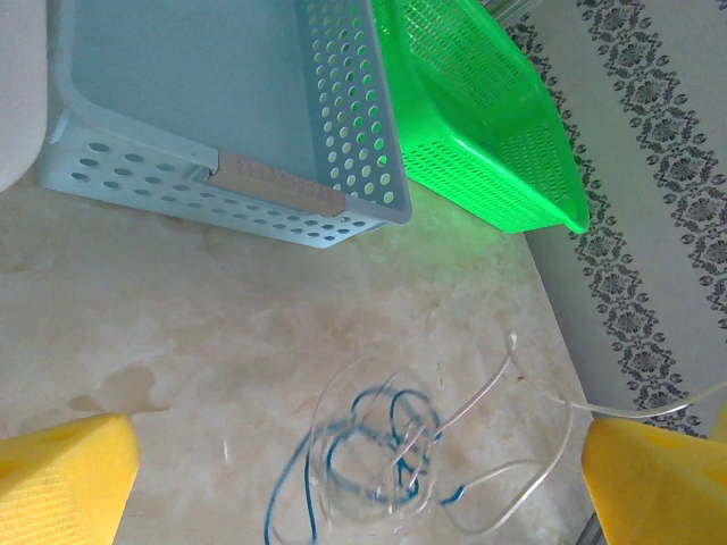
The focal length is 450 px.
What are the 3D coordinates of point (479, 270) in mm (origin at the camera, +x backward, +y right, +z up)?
(-526, 146, 6)

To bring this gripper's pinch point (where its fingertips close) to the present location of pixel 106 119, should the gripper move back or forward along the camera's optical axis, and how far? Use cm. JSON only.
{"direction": "forward", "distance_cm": 7.5}

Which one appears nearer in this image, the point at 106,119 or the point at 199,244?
the point at 106,119

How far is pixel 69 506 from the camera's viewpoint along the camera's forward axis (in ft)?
0.245

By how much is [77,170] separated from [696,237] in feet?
2.300

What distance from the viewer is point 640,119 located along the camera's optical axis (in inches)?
24.56

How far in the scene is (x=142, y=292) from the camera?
24.1 centimetres

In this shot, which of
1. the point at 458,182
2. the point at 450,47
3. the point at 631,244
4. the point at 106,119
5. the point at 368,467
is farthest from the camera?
the point at 631,244

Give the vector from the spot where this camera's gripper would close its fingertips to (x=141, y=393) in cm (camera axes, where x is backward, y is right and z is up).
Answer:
(-13.0, -10.9, -2.5)

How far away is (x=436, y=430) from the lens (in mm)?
376

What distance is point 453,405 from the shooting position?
0.404 meters

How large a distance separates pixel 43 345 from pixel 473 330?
1.243 ft

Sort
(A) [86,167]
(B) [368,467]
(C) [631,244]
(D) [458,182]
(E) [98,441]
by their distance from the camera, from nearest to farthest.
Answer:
1. (E) [98,441]
2. (A) [86,167]
3. (B) [368,467]
4. (D) [458,182]
5. (C) [631,244]

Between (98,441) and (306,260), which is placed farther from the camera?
(306,260)

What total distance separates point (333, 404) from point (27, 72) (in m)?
0.245

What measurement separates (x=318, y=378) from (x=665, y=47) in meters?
0.653

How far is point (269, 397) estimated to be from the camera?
0.275m

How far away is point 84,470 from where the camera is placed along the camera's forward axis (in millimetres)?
78

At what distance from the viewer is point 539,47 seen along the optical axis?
0.706 meters

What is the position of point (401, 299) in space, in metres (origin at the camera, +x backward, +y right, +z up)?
(-0.401, 0.041, -0.020)

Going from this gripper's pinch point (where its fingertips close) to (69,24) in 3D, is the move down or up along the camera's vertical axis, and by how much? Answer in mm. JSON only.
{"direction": "up", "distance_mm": 132}

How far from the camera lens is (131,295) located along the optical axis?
0.237m

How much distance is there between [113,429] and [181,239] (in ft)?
0.649

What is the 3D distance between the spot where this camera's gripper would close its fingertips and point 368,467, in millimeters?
239

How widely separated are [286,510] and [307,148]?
269mm

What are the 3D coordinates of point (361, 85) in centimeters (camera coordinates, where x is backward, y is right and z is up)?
(-34.8, 0.5, 14.9)
